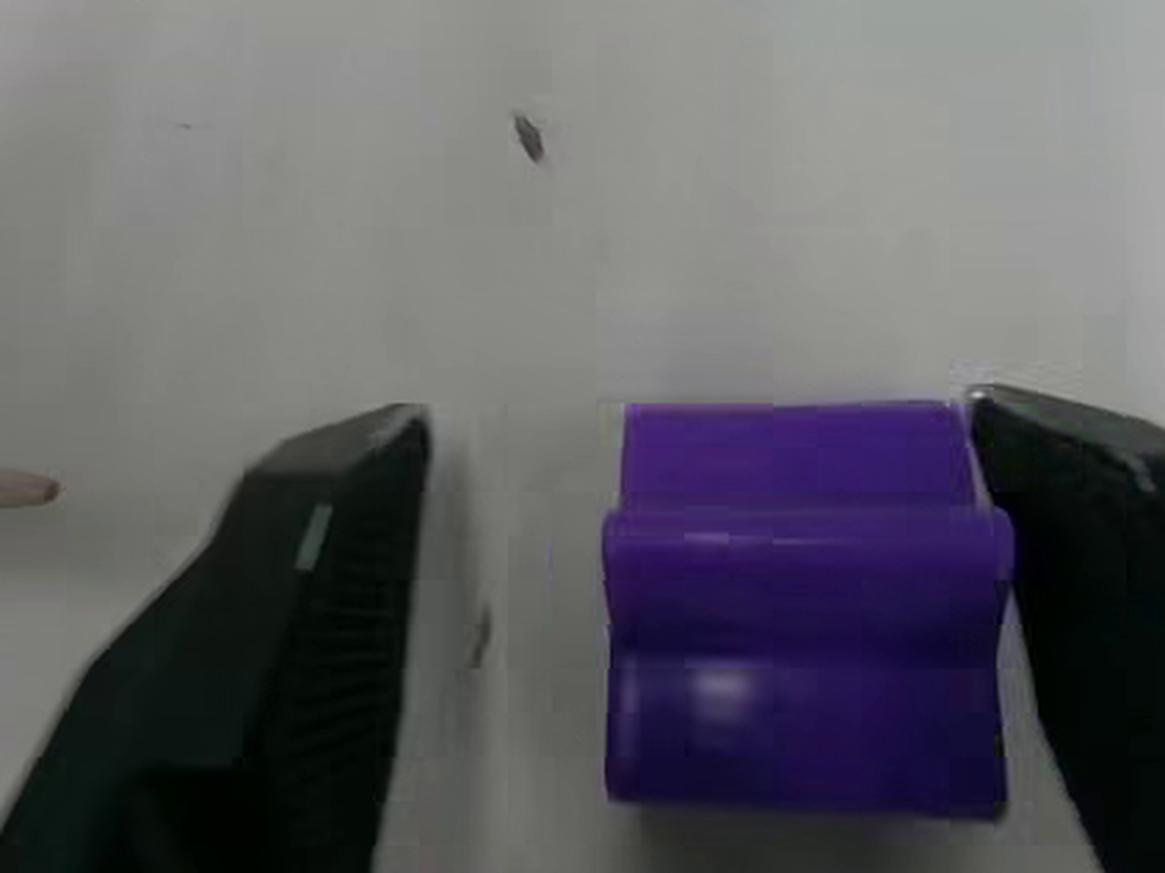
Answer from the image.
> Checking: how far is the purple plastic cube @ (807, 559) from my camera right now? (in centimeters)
Estimated at 7.9 centimeters.
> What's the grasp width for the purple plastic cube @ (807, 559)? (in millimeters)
Approximately 29 millimeters.
